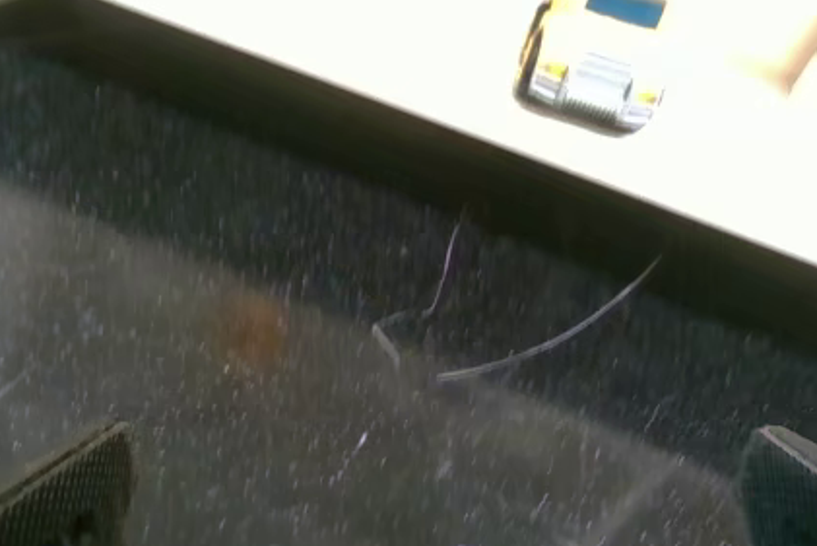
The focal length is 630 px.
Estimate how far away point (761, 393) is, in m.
0.328
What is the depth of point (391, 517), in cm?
23.4
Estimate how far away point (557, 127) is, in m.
0.293
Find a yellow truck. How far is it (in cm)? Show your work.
Position in the image: (592, 74)
Edges: (538, 9), (664, 41)
Apparent size = √((664 - 538)² + (41 - 9)²) = 130 px
True size ≈ 5.7 cm
Distance = focal length × true size / apparent size = 630 × 5.7 / 130 = 27.6 cm
